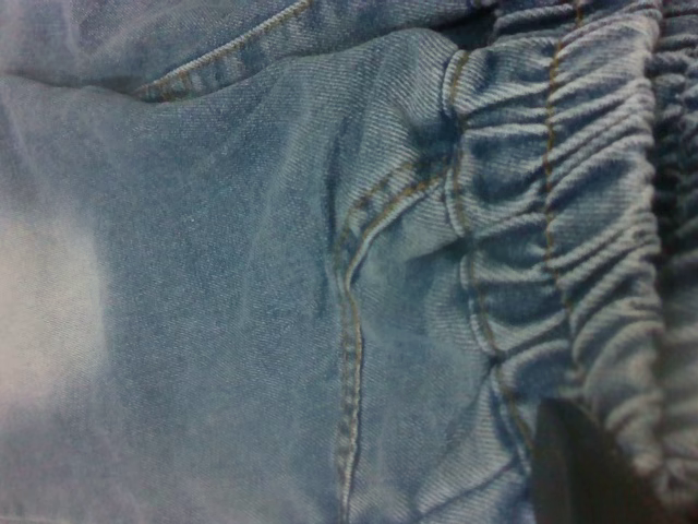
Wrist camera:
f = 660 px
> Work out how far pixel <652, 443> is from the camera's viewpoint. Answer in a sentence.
The depth of pixel <652, 443> is 113 mm.
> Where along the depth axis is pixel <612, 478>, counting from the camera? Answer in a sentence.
The camera depth at pixel <612, 478> is 96 mm.
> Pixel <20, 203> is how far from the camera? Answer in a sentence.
The range from the camera to pixel <20, 203> is 298 mm.
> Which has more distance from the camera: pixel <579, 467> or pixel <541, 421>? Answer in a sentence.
Of the pair pixel <541, 421> and pixel <579, 467>, the one farther out is pixel <541, 421>.
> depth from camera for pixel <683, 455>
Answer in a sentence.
The distance from the camera to pixel <683, 455> comes out to 106 mm.
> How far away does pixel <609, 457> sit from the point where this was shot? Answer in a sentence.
Pixel <609, 457> lies at roughly 102 mm from the camera.
